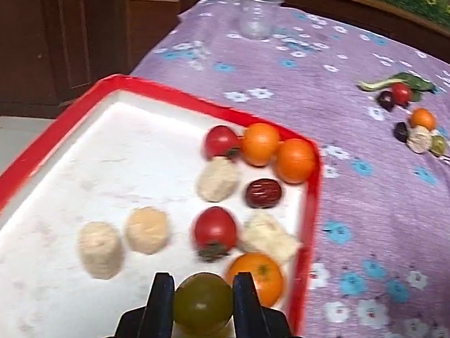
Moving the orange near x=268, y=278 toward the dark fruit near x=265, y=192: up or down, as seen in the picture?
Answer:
up
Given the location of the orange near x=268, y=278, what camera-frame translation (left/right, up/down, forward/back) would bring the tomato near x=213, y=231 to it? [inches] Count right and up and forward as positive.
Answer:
[1.1, -0.9, -0.9]
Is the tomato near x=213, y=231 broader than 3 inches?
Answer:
No
